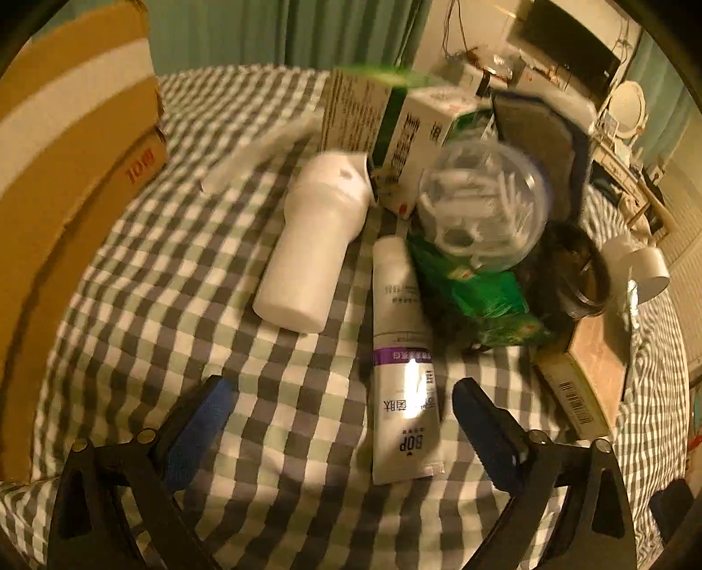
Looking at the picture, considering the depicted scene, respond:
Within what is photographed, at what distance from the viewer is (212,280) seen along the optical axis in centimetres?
12.9

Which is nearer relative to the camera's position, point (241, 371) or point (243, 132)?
point (241, 371)

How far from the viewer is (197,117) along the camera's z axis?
0.680 feet

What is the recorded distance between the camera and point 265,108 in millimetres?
224

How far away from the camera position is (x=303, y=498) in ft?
0.272

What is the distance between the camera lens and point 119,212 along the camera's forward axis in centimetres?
13.8

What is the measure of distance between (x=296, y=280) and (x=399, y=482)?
0.096 metres

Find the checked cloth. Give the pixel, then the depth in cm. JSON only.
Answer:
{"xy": [144, 282], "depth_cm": 12.0}

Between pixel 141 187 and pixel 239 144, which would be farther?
pixel 239 144

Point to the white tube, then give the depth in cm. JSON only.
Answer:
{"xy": [404, 380], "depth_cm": 10.2}

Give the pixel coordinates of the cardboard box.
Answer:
(64,184)

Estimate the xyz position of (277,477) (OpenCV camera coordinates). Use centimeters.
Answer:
(-2.9, 7.7, 8.7)

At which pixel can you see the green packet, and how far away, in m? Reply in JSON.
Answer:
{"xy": [477, 295], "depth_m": 0.097}

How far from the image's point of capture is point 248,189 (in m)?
0.167

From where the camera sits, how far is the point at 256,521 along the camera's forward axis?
0.073m

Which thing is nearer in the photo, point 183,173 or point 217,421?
point 217,421

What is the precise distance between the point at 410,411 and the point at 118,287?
0.165 meters

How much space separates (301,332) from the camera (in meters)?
0.117

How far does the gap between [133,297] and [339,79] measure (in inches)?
6.27

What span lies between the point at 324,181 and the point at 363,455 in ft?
0.394

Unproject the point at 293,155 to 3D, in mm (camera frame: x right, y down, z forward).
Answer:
(-43, -100, 190)
